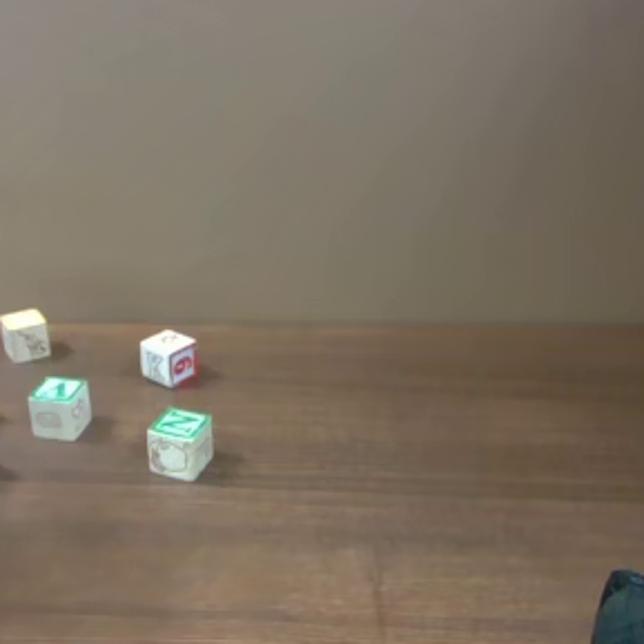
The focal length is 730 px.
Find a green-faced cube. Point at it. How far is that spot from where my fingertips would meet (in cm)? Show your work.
Where the fingertips would meet: pixel (245, 605), depth ≈ 9.5 cm
Green-faced cube: pixel (59, 404), depth ≈ 45.8 cm
Forward = object depth - fingertip depth = 45.8 - 9.5 = 36.3 cm
Right of the fingertips ≈ -11.9 cm
Down from the fingertips ≈ 0.6 cm
Total distance = √(forward² + right² + down²) = √(36.3² + (-11.9)² + 0.6²) = 38.2 cm
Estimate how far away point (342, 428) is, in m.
0.481
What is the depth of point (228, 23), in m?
0.543
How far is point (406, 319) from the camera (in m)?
0.645
